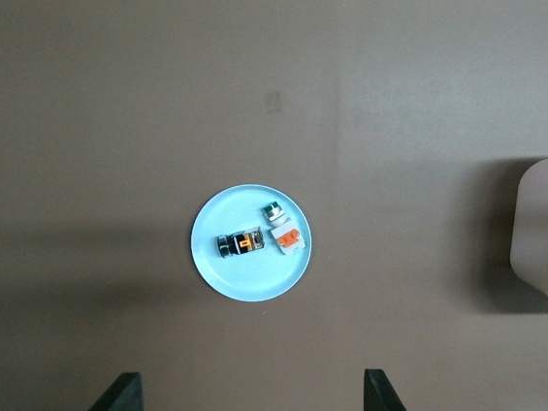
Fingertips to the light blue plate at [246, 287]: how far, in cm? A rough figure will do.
About 44 cm straight-line.
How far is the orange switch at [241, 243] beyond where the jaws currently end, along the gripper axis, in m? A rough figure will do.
Approx. 0.40 m.
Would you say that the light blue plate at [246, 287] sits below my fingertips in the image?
No.
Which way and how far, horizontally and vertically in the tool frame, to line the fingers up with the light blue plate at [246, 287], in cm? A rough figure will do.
Aligning the claw with the light blue plate at [246, 287] in the end effector's frame takes 4 cm to the left and 6 cm down.
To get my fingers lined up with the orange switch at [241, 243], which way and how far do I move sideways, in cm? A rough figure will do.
5 cm to the left to line up with the orange switch at [241, 243].
